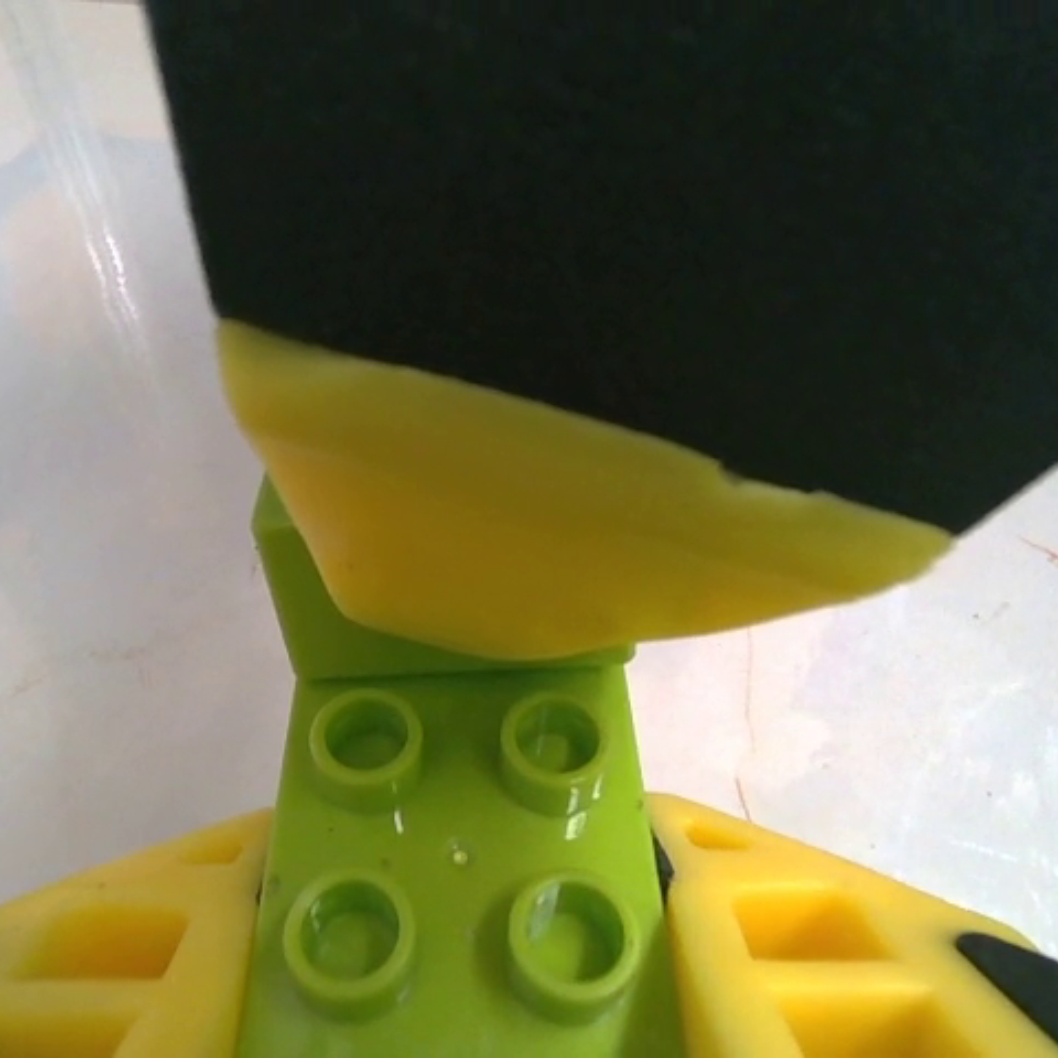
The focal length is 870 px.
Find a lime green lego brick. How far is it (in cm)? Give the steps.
Position in the image: (463, 902)
Edge pixels: (267, 861), (653, 861)
Size in the image = 653 - 267 = 386 px
Physical size ~ 3.1 cm
Distance from the camera = focal length * physical size / size in the image = 870 * 3.1 / 386 = 7.0 cm
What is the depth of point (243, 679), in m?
0.209
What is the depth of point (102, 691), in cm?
20.8
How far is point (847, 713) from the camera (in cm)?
19.7
